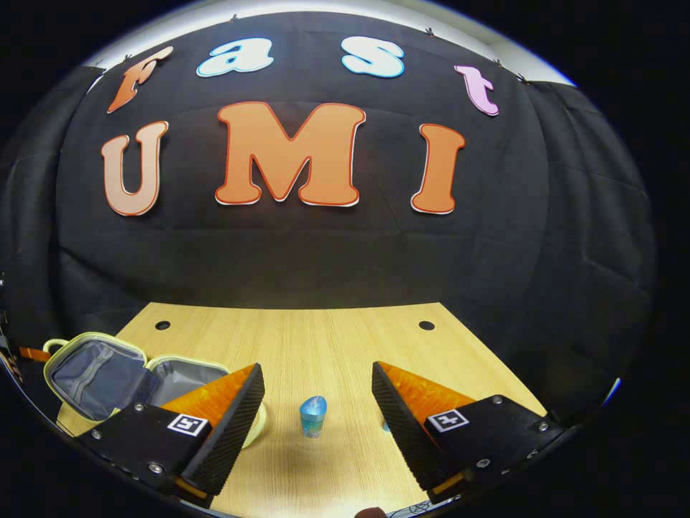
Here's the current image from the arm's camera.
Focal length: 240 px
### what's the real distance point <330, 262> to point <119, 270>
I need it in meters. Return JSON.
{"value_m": 0.720}

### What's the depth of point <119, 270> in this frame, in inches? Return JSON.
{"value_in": 19.4}

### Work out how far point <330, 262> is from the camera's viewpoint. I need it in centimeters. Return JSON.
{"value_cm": 63.7}

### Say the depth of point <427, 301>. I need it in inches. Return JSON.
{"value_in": 30.7}

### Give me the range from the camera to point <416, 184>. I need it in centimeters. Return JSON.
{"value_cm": 58.8}

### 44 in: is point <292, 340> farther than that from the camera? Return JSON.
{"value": false}

